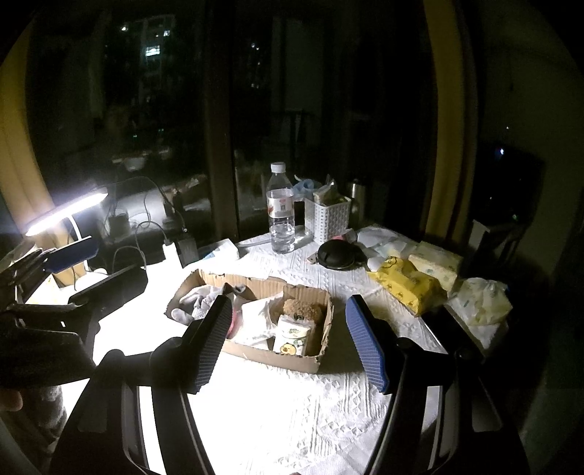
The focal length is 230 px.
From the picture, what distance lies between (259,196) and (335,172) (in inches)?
10.10

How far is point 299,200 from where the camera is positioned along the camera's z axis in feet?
2.179

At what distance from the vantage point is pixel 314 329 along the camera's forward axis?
0.340 metres

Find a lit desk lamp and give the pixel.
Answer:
[66, 212]

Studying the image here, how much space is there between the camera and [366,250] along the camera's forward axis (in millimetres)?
546

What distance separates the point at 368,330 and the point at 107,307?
0.130 m

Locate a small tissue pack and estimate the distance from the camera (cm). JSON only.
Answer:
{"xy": [292, 336], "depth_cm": 29.8}

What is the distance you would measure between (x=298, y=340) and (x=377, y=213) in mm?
655

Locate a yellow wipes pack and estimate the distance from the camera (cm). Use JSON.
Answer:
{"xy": [405, 285], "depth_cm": 38.8}

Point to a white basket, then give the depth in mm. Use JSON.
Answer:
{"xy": [330, 219], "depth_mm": 572}

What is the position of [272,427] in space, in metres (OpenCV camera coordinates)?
(-0.023, 0.252, 0.222)

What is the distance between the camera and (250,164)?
0.580 meters

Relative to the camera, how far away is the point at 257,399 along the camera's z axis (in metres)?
0.260

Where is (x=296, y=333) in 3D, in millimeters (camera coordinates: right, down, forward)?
(10, 133, 298)

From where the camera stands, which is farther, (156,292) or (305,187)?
(305,187)

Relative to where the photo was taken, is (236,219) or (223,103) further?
(236,219)

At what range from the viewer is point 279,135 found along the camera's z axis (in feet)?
1.884

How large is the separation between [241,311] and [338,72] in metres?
0.704

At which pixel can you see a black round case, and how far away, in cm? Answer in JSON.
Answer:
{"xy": [338, 256], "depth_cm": 50.0}

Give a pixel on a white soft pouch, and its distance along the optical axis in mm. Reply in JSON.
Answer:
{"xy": [257, 322], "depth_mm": 338}

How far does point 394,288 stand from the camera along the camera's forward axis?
40.6cm

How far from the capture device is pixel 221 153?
0.535 meters

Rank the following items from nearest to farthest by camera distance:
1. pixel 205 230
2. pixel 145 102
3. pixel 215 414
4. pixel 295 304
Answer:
pixel 215 414 → pixel 295 304 → pixel 145 102 → pixel 205 230
